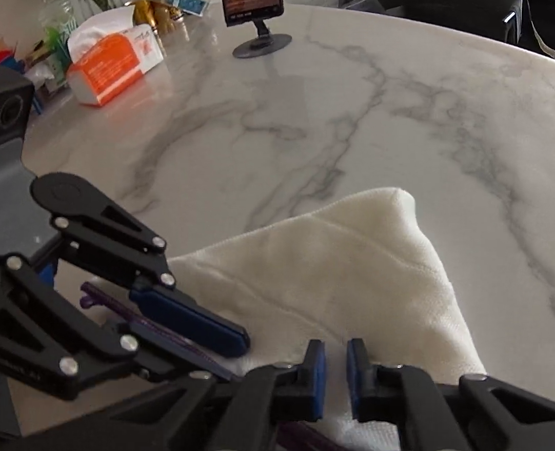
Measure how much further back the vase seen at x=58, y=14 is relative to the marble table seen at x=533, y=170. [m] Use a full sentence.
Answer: The camera's distance to the vase seen at x=58, y=14 is greater than its distance to the marble table seen at x=533, y=170 by 0.322 m.
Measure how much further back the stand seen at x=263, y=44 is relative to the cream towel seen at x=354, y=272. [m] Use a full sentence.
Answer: The camera's distance to the stand seen at x=263, y=44 is greater than its distance to the cream towel seen at x=354, y=272 by 0.315 m.
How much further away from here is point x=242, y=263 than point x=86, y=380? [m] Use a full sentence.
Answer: The depth of point x=242, y=263 exceeds that of point x=86, y=380 by 0.074 m.
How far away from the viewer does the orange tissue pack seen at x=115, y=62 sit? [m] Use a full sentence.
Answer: From the viewpoint of this photo, the orange tissue pack seen at x=115, y=62 is 0.492 m away.
